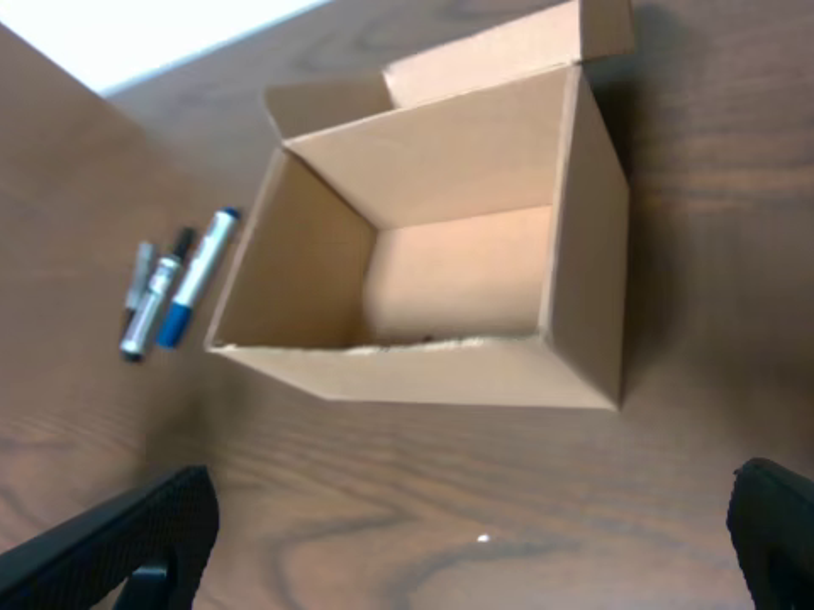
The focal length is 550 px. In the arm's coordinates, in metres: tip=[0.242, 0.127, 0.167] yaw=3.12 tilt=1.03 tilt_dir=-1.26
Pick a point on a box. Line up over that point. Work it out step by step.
Box: at (424, 288)
Spot straight below the gripper: (669, 569)
Offset right in the picture ≈ -0.126 m
Offset up in the picture ≈ 0.171 m
Picture right, in the arm's axes = (cos(yaw), sin(yaw)) = (cos(3.12), sin(3.12)) = (-1.000, 0.022)
Picture up, in the arm's axes = (-sin(yaw), cos(yaw)) = (-0.022, -1.000)
Move = offset right × picture right + offset up × picture up = -0.126 × (-1.000, 0.022) + 0.171 × (-0.022, -1.000) = (0.122, -0.174) m
Goal = tip + move = (0.242, 0.127) + (0.122, -0.174) = (0.364, -0.047) m
Distance to move = √(0.122² + (-0.174)²) = 0.213 m
Lined up before the move (within 0.02 m)? 0.213 ≥ 0.02, so no
